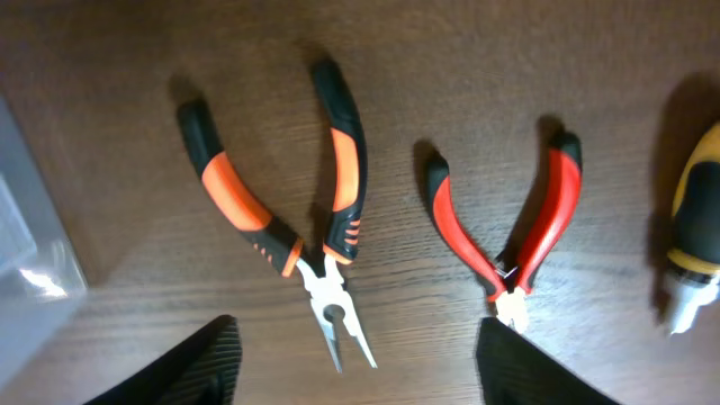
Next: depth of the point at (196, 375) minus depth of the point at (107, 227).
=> Approximately -11.7 centimeters.
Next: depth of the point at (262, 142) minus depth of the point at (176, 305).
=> Approximately -3.4 centimeters.
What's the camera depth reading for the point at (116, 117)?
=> 16.7 centimeters or so.
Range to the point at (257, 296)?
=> I'd say 20.1 centimeters.
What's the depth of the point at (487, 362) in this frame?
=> The camera is 8.8 centimeters from the point at (487, 362).
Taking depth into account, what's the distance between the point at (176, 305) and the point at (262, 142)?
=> Estimated: 10.9 centimeters.
